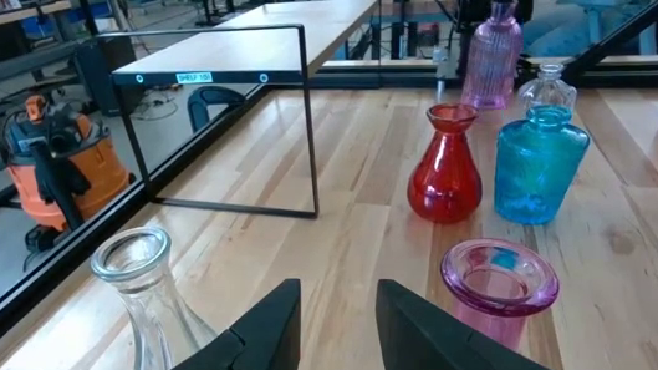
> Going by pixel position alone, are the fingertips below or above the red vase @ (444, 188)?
In the picture, the fingertips are below the red vase @ (444, 188).
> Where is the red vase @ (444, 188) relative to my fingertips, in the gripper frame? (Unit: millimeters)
It's 114 mm to the right, 36 mm down and 260 mm forward.
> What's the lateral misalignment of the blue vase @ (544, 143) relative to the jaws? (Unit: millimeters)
Looks like 185 mm to the right.
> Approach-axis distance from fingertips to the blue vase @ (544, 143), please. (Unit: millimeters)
Around 239 mm forward.
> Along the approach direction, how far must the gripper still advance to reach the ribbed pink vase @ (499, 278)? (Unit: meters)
0.020 m from the fingertips.
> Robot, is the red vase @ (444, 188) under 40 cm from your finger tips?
yes
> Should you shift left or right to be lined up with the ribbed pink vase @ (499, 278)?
Hmm, right.
